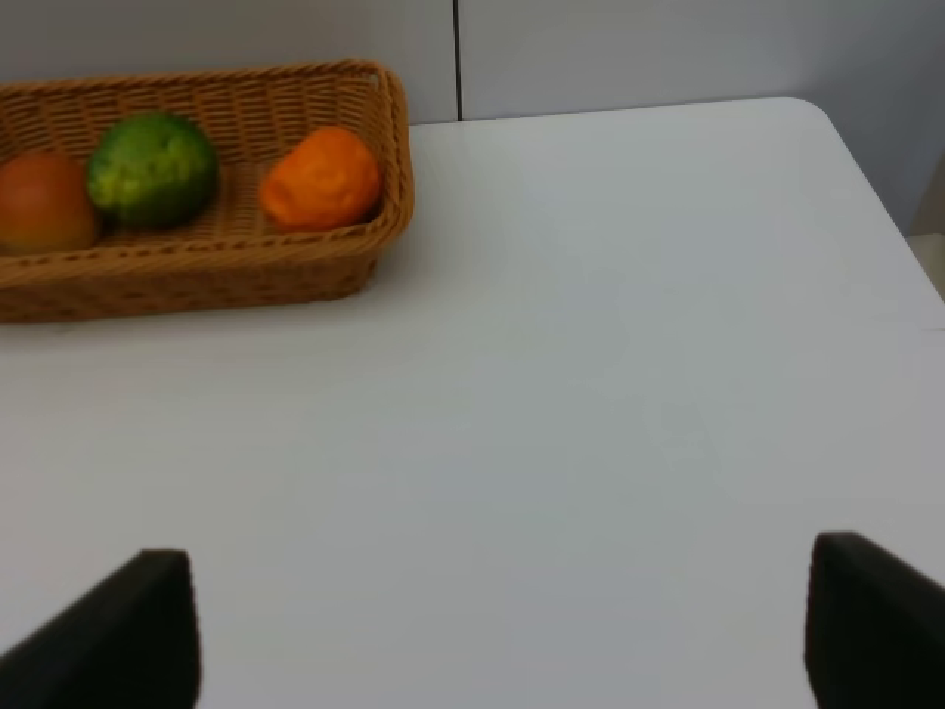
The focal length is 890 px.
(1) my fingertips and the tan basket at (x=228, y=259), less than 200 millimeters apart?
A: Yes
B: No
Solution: B
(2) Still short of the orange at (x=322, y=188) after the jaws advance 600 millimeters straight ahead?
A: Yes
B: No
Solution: B
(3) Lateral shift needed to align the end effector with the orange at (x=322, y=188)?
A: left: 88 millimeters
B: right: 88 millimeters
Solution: A
